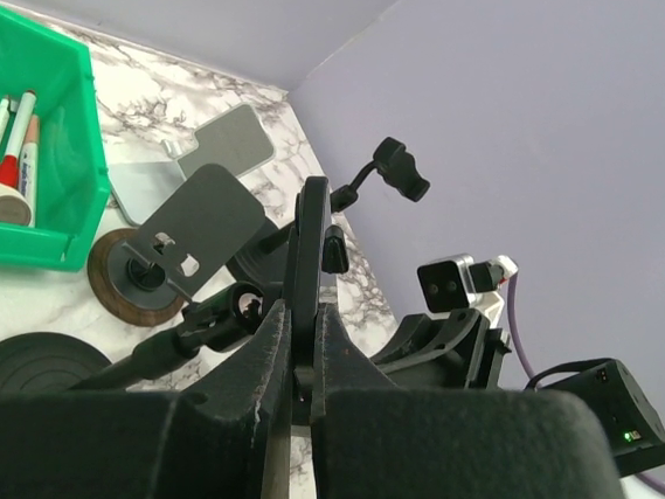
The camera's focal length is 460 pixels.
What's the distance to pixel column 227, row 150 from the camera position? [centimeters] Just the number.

45.2

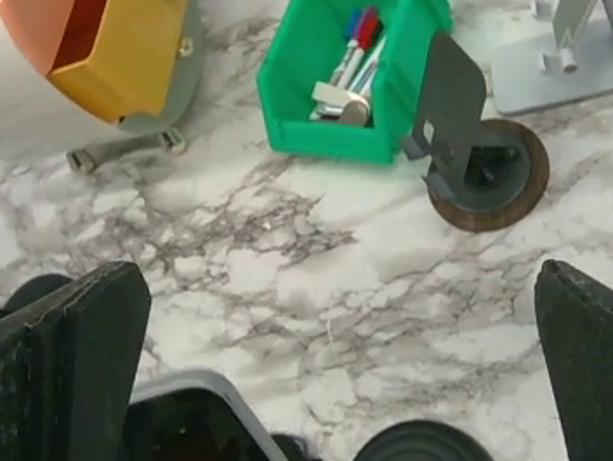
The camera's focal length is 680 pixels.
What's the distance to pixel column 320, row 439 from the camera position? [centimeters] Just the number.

49.9

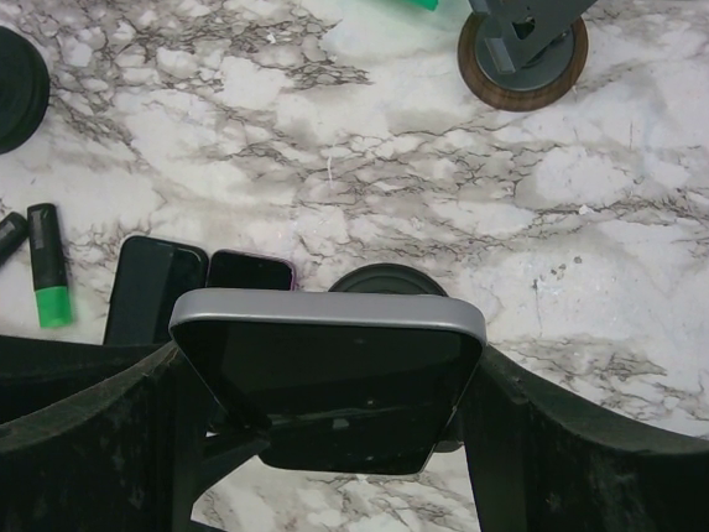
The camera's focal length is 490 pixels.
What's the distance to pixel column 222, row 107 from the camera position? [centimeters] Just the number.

40.0

